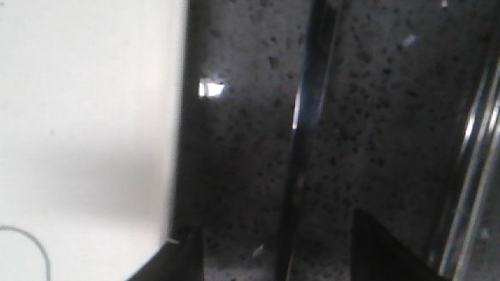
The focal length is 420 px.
Q1. From the wrist camera view, is the chopsticks at <485, 133> on the gripper's left side?
A1. no

Q2. What depth would a depth sensor at the camera report for the fork at <300, 159>? Reply in plain English.
A2. Close to 124 mm.

Q3. To point the jaws dead-on at the fork at <300, 159>, how much should they move horizontally and vertically in the gripper's own frame? Reply in plain English.
A3. 5 mm right and 22 mm up, roughly.

Q4. How far ahead of your fingertips is the chopsticks at <485, 133>, counting only the way the gripper faces? Reply in plain English.
A4. Approx. 16 mm.

Q5. Should the gripper go up or down in the onboard camera view so it's aimed squarely at the chopsticks at <485, 133>? Reply in plain English.
A5. The answer is up.

